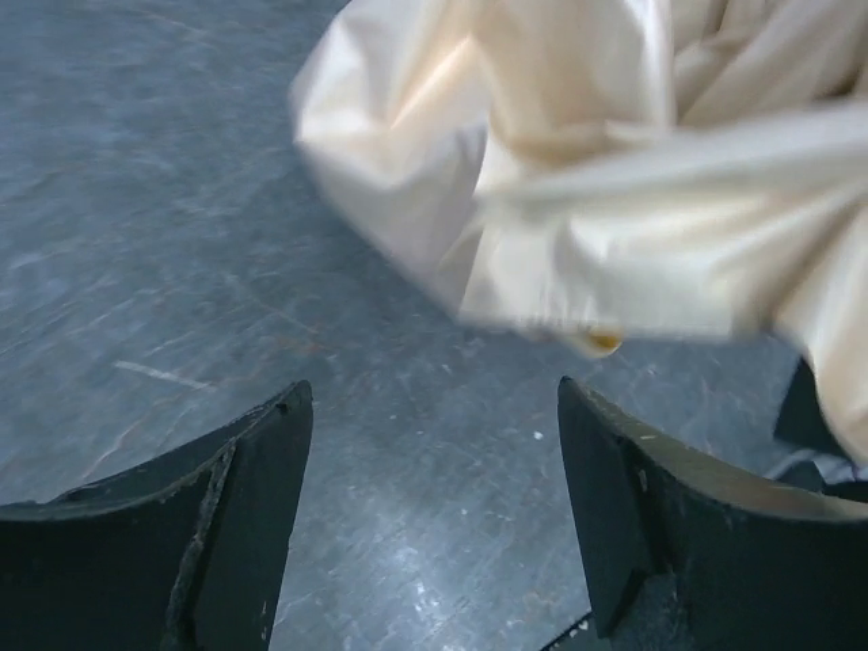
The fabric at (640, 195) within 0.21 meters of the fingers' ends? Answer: Yes.
